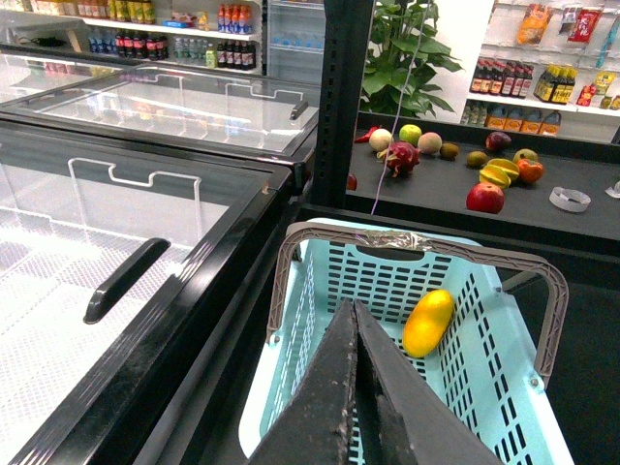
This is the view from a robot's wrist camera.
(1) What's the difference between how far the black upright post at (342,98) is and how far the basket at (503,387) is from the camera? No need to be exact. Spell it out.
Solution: Thirty-six centimetres
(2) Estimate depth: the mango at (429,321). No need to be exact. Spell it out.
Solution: Sixty-one centimetres
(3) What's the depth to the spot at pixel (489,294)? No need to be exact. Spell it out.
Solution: Fifty-one centimetres
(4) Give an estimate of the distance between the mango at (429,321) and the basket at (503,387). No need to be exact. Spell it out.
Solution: Nineteen centimetres
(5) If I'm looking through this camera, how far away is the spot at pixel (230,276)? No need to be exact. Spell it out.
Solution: Sixty centimetres
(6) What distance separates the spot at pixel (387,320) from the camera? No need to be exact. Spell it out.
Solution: Sixty-nine centimetres
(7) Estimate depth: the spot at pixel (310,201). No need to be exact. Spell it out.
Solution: Ninety-five centimetres
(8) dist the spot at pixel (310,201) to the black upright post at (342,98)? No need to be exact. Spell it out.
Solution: Twenty-six centimetres
